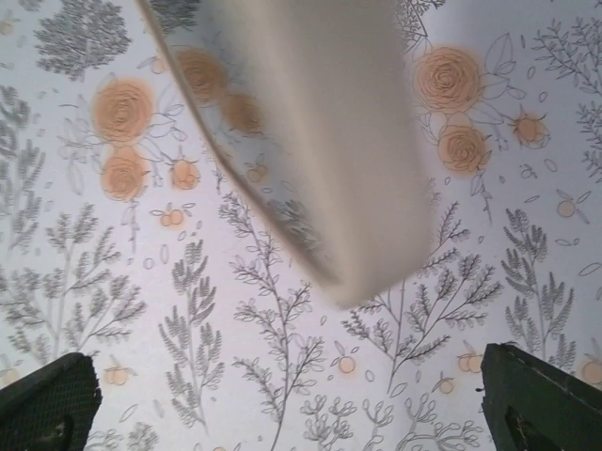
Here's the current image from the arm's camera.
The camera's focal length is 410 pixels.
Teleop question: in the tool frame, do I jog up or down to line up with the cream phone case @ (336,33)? up
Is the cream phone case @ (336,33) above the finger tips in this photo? yes
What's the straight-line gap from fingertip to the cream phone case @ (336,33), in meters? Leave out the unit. 0.213
